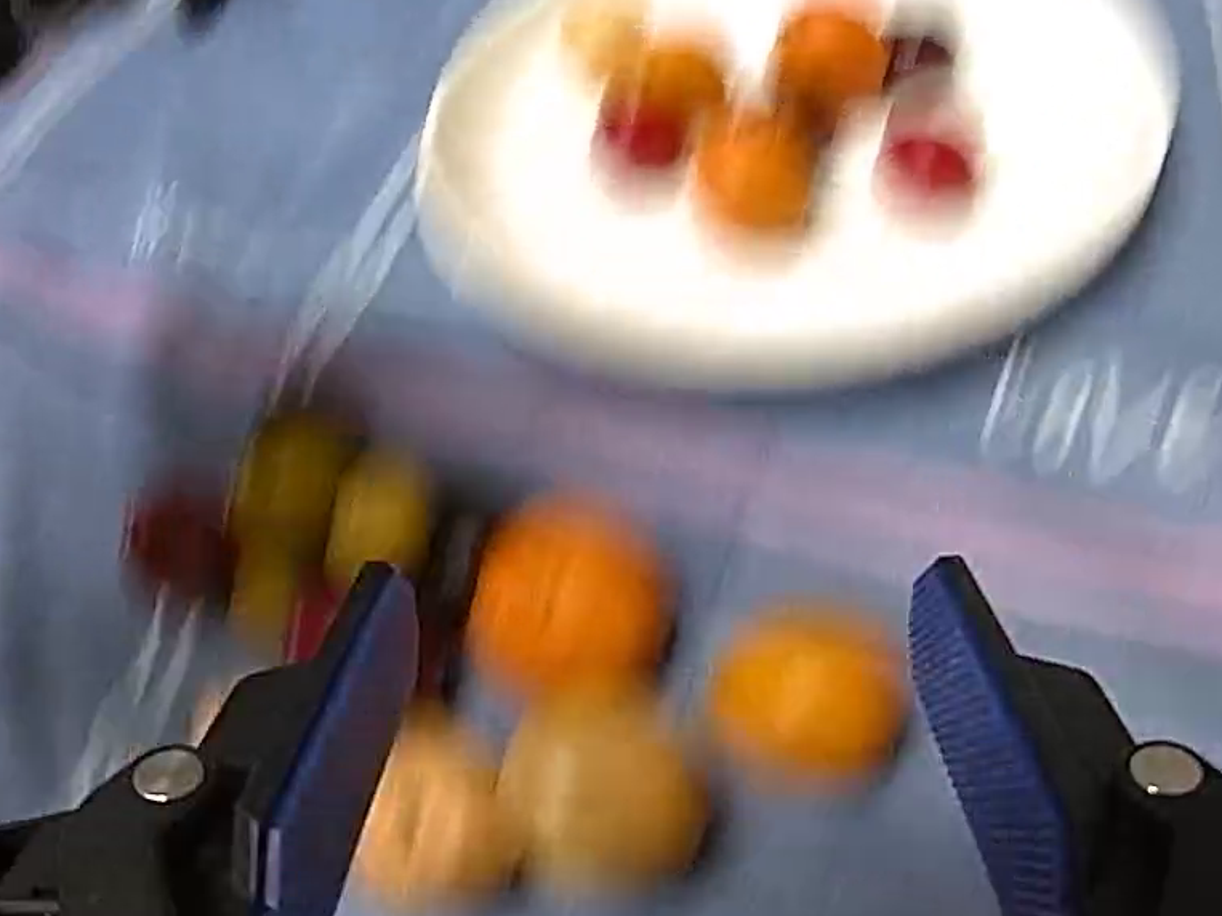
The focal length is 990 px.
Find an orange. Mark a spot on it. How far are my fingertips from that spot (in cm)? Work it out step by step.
Where the fingertips would meet: pixel (678, 599), depth ≈ 12.9 cm
Orange: pixel (572, 585), depth ≈ 21.5 cm
Ahead = object depth - fingertip depth = 21.5 - 12.9 = 8.6 cm
Right of the fingertips ≈ -2.3 cm
Down from the fingertips ≈ 2.1 cm
Straight-line distance = sqrt(ahead^2 + right^2 + down^2) = sqrt(8.6^2 + (-2.3)^2 + 2.1^2) = 9.1 cm
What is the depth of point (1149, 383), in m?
0.25
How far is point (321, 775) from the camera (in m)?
0.08
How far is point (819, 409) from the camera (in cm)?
27.0
